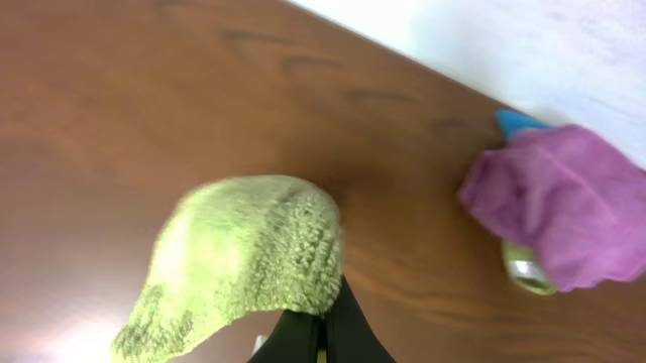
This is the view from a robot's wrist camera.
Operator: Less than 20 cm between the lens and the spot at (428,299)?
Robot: no
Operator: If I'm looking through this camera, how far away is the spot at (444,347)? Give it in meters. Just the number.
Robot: 0.404
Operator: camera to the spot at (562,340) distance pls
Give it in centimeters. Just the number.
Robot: 42.7
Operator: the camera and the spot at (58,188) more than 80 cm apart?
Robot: no
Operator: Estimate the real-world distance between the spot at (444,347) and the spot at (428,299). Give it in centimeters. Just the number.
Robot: 5.9
